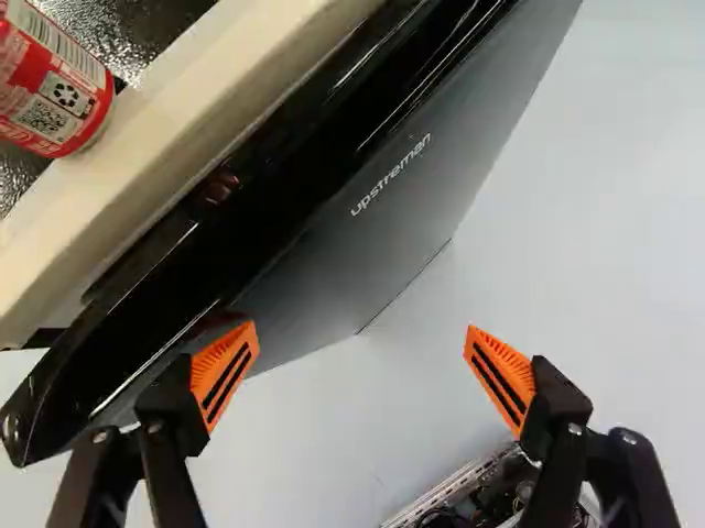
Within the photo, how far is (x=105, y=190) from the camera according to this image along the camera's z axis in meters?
0.124

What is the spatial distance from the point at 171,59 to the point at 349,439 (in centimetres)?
93.5

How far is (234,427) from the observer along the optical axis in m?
0.888

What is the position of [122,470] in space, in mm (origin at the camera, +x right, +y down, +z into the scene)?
(-97, 78, 102)

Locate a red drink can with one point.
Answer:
[55,83]

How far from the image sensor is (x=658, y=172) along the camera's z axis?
801mm

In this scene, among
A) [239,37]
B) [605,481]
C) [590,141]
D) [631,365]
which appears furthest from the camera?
[590,141]

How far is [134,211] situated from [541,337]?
94.6cm

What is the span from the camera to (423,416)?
2.622 feet

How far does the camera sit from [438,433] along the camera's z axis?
0.783 meters

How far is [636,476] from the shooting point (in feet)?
0.278

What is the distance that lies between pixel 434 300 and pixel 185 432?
2.645ft

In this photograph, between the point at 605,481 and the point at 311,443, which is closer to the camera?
the point at 605,481

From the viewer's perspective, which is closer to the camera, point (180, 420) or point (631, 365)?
point (180, 420)

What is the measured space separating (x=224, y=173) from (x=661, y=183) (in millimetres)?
1226

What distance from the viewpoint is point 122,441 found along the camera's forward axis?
102 millimetres

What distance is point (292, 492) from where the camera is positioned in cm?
82.0

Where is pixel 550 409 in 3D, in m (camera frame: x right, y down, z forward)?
(0.078, 0.056, 0.109)

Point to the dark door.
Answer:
(343,243)
